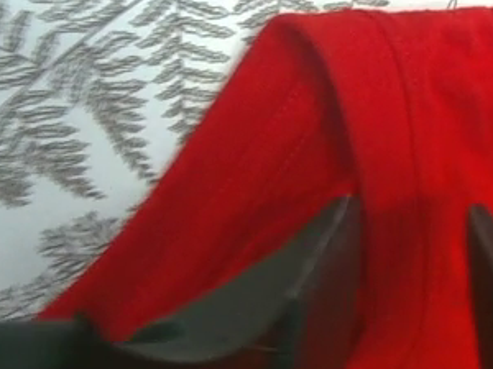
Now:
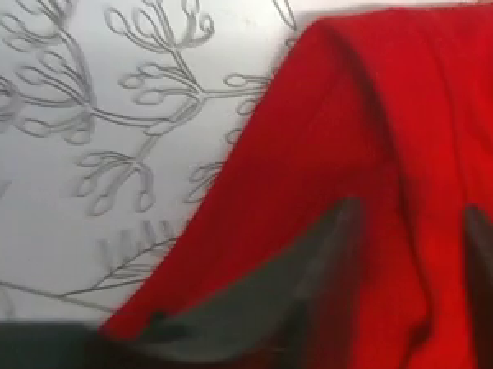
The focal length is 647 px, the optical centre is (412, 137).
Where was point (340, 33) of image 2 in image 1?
moved
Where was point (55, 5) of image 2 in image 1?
out of view
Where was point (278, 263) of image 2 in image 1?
on the gripper
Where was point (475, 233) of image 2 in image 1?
on the gripper
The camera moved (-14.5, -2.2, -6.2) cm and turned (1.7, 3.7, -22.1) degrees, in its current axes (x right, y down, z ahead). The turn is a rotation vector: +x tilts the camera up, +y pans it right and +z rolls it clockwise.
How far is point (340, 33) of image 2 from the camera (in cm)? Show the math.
Match in image 1: it moved, so can't triangulate
Estimated depth ≈ 15.1 cm
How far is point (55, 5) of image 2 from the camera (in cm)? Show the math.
Match in image 1: out of view, so can't triangulate
Estimated depth ≈ 13.2 cm
